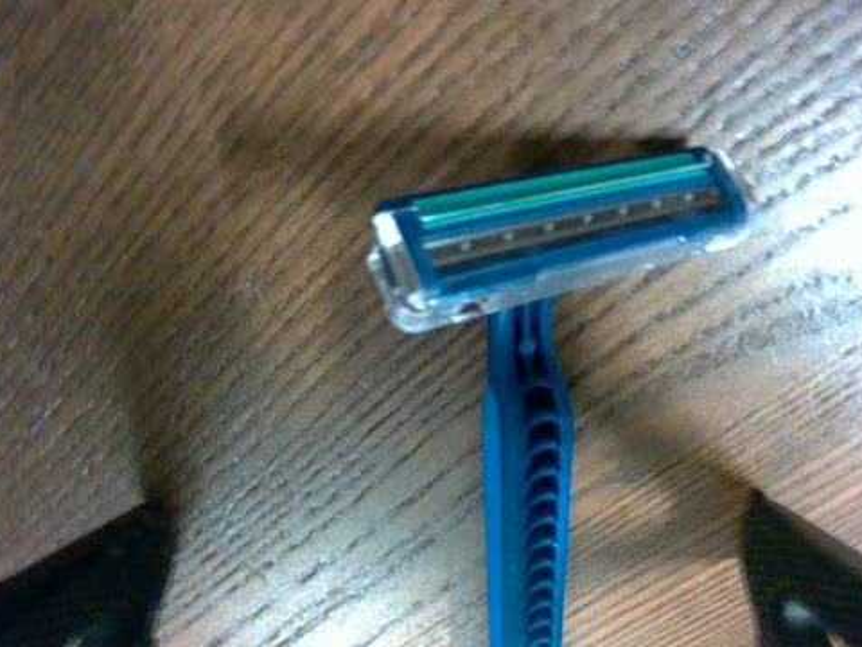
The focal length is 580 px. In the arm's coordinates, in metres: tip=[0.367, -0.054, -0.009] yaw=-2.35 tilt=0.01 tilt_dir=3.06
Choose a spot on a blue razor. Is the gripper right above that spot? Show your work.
Blue razor: at (485, 248)
Where the gripper would land: (440, 525)
Error right in the image ~ 0.005 m
Error up in the image ~ 0.055 m
Image right, in the arm's axes = (cos(yaw), sin(yaw)) = (cos(-2.35), sin(-2.35)) = (-0.703, -0.711)
Image up, in the arm's axes = (-sin(yaw), cos(yaw)) = (0.711, -0.703)
Move = error right * image right + error up * image up = 0.005 * (-0.703, -0.711) + 0.055 * (0.711, -0.703) = (0.036, -0.042) m
New position = tip + move = (0.367, -0.054) + (0.036, -0.042) = (0.403, -0.096) m
Distance to move = sqrt(0.036**2 + (-0.042)**2) = 0.055 m
Lined up (within 0.02 m)? 0.055 >= 0.02, so no
